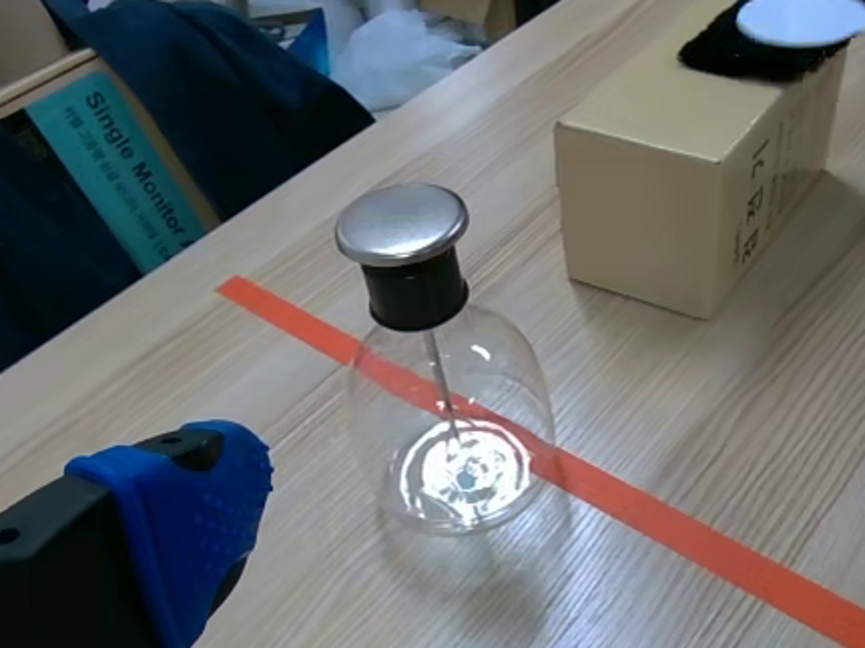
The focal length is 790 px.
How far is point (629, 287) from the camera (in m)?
0.465
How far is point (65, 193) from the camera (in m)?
0.553
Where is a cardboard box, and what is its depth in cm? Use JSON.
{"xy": [693, 177], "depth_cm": 38.9}
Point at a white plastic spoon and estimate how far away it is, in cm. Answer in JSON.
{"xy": [815, 17], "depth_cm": 43.0}
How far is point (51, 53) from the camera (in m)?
0.560
